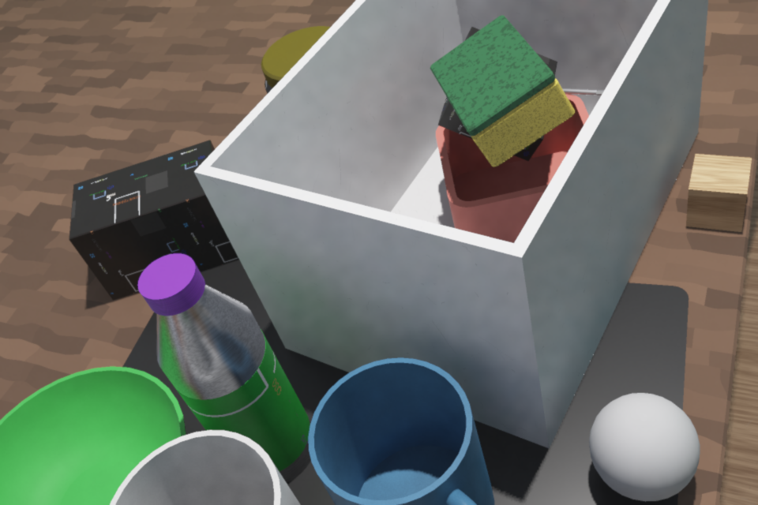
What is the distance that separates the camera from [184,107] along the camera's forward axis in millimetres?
822

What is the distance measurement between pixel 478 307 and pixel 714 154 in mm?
309

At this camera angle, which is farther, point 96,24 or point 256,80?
point 96,24

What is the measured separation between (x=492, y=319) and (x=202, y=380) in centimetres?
15.2

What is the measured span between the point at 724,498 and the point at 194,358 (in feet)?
3.33

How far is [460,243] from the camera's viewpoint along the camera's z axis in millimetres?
370

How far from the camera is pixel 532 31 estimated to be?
2.070ft

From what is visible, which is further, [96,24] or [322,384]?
[96,24]

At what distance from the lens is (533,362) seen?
0.41 meters

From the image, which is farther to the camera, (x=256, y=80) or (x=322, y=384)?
(x=256, y=80)

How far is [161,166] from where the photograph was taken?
2.072 ft

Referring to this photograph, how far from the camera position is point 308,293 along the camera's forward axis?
49.0cm

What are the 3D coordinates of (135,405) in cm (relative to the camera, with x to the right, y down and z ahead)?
(-16.3, 10.3, 53.7)

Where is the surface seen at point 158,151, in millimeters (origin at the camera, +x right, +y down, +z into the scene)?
(-214, -98, 778)

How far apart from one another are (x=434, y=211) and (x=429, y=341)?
193 mm

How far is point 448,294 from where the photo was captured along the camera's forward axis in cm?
40.8

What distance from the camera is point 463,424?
43.9cm

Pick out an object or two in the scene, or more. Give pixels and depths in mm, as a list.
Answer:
- block [718,192]: 534 mm
- box [147,219]: 599 mm
